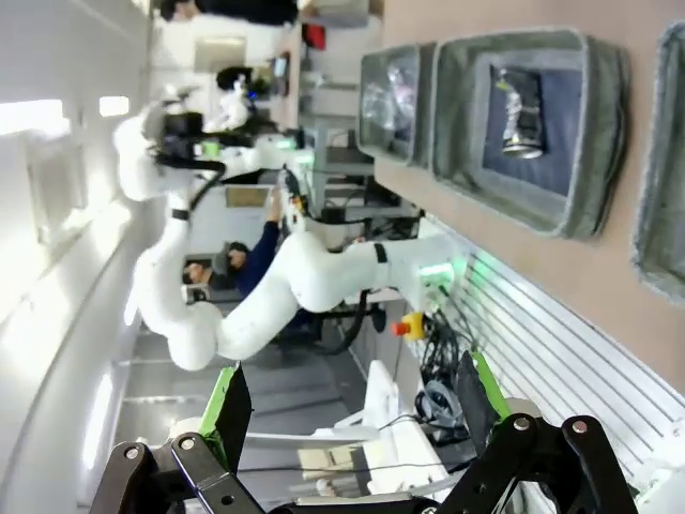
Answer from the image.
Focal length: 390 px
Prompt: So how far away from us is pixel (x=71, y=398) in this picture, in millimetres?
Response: Its depth is about 2300 mm.

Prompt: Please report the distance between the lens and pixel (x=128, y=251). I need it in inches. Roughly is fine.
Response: Around 162 in.

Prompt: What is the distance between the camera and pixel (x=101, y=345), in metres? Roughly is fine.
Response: Around 3.03 m.

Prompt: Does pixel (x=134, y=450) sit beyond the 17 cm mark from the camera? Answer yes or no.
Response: No

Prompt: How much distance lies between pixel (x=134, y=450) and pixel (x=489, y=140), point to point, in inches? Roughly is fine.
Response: roughly 23 in

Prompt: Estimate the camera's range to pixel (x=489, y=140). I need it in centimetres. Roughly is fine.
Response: Roughly 54 cm from the viewpoint.

